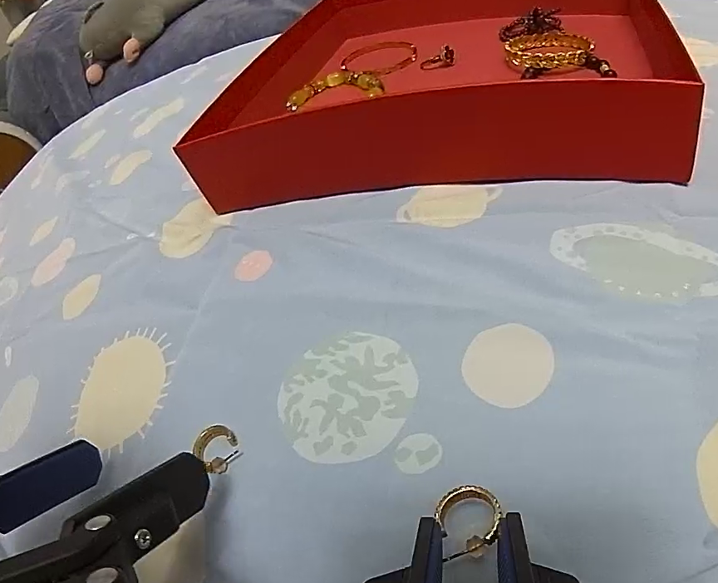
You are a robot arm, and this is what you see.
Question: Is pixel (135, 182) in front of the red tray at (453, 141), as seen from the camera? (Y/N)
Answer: N

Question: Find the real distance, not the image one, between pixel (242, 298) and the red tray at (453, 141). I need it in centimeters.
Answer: about 11.1 cm

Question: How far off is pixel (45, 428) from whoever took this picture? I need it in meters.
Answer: about 0.227 m

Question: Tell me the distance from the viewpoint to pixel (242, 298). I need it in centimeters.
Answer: about 22.5 cm

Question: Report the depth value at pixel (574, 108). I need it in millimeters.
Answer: about 179 mm

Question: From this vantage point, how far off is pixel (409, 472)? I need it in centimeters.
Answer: about 14.5 cm

